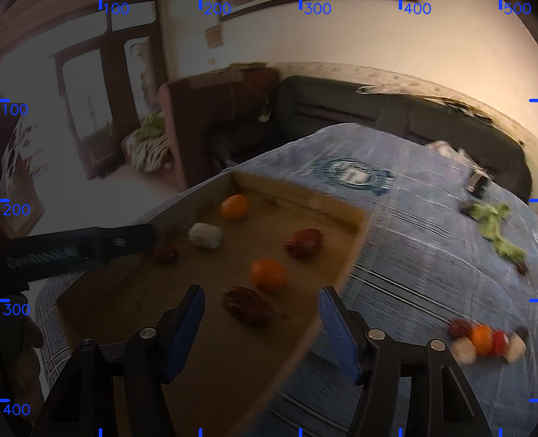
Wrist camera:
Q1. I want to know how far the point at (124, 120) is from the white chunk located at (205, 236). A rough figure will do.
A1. ~11 feet

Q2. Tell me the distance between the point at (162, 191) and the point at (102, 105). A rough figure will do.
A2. I'd say 6 feet.

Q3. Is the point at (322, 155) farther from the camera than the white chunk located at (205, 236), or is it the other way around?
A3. The point at (322, 155) is the farther one.

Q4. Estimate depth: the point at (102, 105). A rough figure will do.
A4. 7 feet from the camera.

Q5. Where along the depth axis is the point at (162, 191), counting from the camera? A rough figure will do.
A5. Looks like 6 feet.

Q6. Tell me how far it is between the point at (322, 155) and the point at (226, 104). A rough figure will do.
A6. That's roughly 4 feet.

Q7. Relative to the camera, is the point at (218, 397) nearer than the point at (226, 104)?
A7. yes

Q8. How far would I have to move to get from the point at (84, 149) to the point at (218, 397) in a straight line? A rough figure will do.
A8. That's roughly 11 feet.

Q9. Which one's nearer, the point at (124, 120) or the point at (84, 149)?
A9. The point at (84, 149) is in front.

